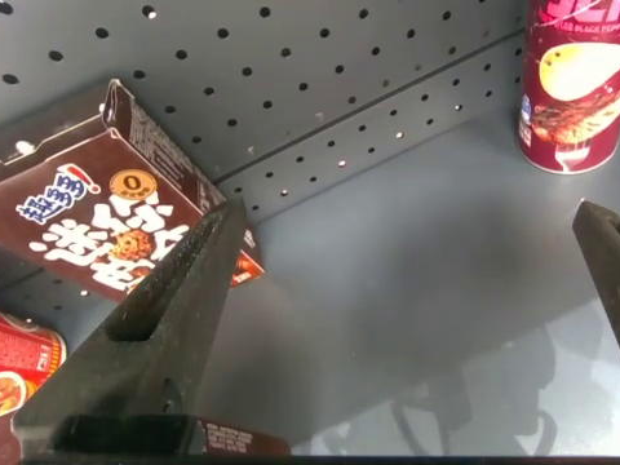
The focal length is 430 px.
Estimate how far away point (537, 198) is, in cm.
28.9
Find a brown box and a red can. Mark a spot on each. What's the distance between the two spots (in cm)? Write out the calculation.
Brown box: pixel (88, 202), depth: about 21.1 cm
Red can: pixel (590, 34), depth: about 19.6 cm
Difference in the image plane: about 25.1 cm
Depth difference = 21.1 - 19.6 = 1.5 cm
Straight-line distance = sqrt(difference in the image plane^2 + depth difference^2) = sqrt(25.1^2 + 1.5^2) = 25.1 cm
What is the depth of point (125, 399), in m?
0.07
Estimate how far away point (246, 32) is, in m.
0.22
